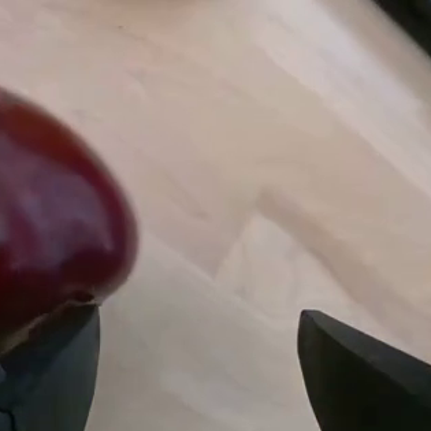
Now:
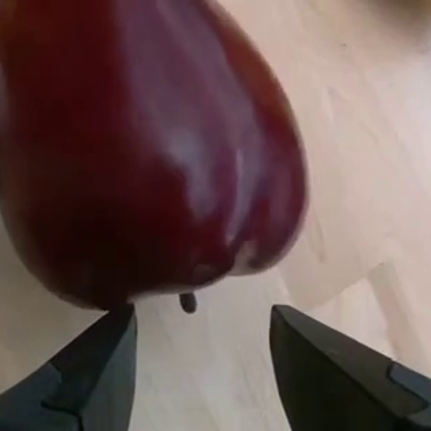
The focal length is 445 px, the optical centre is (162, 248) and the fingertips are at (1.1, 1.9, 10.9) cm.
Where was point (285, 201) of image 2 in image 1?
[105, 230]
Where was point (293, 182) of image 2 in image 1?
[107, 207]
